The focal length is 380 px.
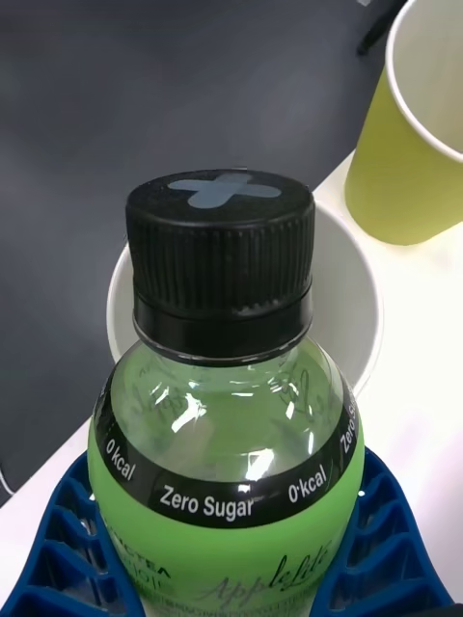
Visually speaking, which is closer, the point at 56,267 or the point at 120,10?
the point at 56,267

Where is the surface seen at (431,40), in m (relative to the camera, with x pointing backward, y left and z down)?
(-0.387, -0.208, -0.278)

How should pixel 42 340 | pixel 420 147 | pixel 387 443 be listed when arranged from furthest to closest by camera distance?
pixel 42 340, pixel 387 443, pixel 420 147

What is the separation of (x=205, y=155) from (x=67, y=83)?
636 mm

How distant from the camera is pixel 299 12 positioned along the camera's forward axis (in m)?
1.519

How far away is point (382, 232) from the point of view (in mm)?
508

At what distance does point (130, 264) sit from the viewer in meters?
0.294

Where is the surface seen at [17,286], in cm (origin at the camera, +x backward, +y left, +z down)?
(-131.8, 74.1, -8.3)

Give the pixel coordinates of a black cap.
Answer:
(222,255)

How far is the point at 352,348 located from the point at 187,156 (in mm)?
1278

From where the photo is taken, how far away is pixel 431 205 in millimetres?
391

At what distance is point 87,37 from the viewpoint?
1509 millimetres

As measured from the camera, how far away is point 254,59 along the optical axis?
1.480m

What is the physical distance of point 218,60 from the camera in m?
1.481

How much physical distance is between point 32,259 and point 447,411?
52.52 inches

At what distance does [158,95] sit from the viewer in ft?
4.773

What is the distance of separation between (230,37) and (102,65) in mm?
518

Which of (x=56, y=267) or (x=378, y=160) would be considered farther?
(x=56, y=267)
